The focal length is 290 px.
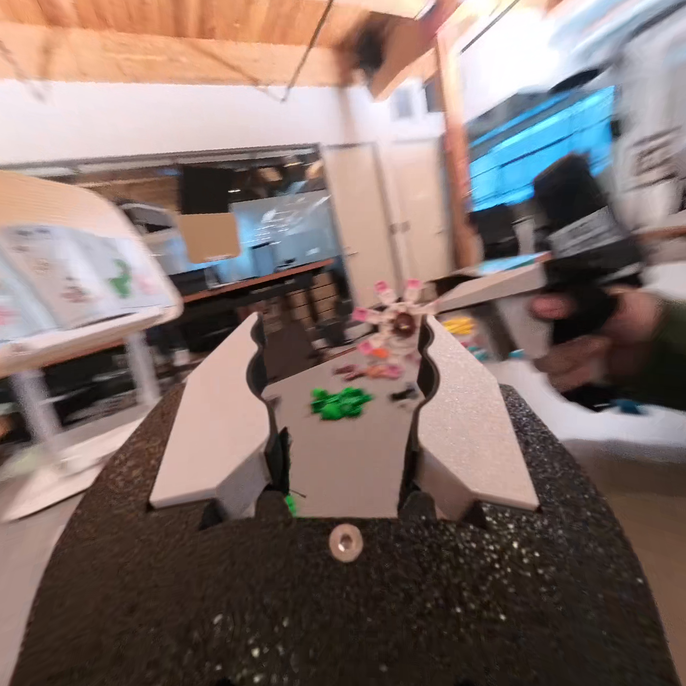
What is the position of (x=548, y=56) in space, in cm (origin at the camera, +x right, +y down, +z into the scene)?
(275.0, -382.9, 384.9)

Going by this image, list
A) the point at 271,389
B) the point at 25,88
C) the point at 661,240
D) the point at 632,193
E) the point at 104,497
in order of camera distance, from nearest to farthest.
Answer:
the point at 104,497 < the point at 271,389 < the point at 661,240 < the point at 25,88 < the point at 632,193

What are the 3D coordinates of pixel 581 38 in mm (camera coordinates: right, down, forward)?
(3114, -3972, 3757)

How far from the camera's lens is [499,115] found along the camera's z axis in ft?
15.074

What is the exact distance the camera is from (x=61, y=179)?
2.971m

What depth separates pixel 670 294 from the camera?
1.489 feet

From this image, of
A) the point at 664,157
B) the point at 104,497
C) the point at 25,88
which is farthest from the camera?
the point at 25,88

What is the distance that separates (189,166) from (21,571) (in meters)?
1.495

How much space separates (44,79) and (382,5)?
322.2 cm

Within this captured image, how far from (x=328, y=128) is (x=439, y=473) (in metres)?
4.923

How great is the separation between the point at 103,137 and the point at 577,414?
432.8cm

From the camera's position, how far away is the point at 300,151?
3.918 meters

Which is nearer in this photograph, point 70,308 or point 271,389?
point 70,308

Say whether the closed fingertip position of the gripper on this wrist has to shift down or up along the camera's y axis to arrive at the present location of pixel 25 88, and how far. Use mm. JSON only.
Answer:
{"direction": "up", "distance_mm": 2304}

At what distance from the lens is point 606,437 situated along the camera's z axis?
0.726 ft

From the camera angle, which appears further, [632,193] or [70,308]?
[632,193]

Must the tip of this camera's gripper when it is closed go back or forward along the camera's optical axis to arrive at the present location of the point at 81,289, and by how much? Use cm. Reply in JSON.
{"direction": "forward", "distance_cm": 19.5}

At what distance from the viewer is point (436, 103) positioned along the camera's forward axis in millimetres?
4468

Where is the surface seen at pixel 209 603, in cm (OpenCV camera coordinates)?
(-2.0, 3.9, 4.3)

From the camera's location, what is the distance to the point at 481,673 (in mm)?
37

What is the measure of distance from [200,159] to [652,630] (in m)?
4.409

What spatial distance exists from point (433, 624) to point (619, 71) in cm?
687.2

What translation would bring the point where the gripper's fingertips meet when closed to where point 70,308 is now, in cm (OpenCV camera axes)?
(-31.6, -2.5, 18.2)

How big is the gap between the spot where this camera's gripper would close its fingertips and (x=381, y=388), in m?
0.255

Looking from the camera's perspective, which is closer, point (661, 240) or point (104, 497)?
point (104, 497)

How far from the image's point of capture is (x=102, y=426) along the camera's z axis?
0.502 m

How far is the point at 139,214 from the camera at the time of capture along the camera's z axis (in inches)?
53.64
